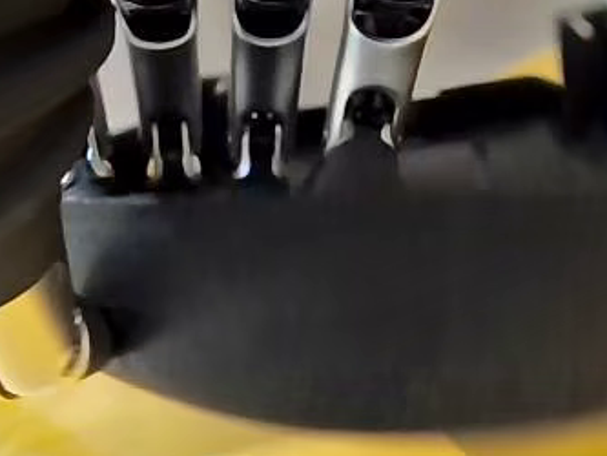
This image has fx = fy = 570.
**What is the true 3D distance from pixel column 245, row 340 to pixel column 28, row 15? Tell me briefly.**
About 87 mm apart.

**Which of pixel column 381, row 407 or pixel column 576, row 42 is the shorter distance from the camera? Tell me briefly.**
Pixel column 381, row 407 is closer.

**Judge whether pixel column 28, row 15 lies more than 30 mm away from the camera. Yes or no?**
yes

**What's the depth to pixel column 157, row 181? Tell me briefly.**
About 140 mm from the camera.

